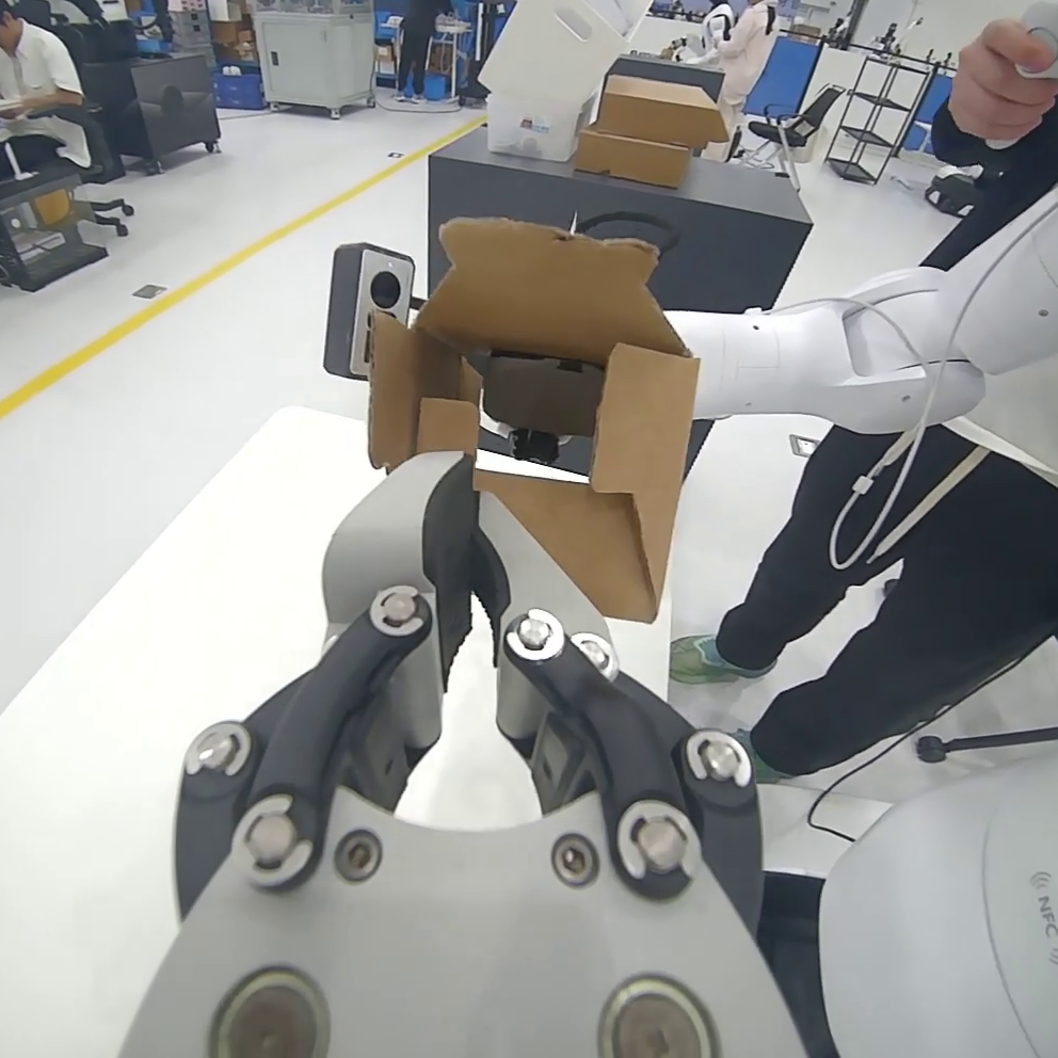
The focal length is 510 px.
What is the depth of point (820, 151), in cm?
521.3
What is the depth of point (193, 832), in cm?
6.5
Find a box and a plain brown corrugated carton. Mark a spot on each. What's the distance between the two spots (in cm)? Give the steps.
Box: at (660, 164), depth ≈ 94.1 cm
Plain brown corrugated carton: at (618, 540), depth ≈ 14.8 cm
Difference across the image ≈ 72.6 cm
Depth difference = 94.1 − 14.8 = 79.3 cm
Straight-line distance = √(difference across the image² + depth difference²) = √(72.6² + 79.3²) = 107.5 cm
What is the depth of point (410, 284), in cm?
26.6
